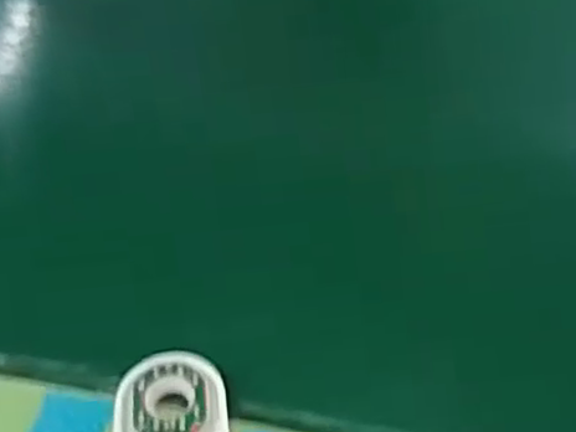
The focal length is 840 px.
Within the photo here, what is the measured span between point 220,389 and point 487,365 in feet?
1.463

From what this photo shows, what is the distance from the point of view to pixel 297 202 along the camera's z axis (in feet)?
2.542

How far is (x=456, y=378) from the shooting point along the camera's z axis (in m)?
0.764

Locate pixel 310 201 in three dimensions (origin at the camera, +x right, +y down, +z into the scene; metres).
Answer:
(0.025, -0.011, 0.777)

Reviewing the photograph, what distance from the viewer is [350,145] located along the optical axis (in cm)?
78.7

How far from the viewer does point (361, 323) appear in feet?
2.528

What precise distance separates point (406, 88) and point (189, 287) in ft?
0.902

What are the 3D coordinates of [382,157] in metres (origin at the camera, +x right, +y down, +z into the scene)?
(0.092, -0.053, 0.790)

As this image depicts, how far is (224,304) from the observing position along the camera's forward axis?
74.4 cm

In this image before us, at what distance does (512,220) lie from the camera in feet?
2.561

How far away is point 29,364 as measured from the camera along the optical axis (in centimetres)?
41.7

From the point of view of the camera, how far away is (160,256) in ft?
2.428

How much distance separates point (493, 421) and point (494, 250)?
16.2cm

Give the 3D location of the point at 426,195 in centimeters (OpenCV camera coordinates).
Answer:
(13.4, -1.8, 79.0)

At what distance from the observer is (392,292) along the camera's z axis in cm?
77.6
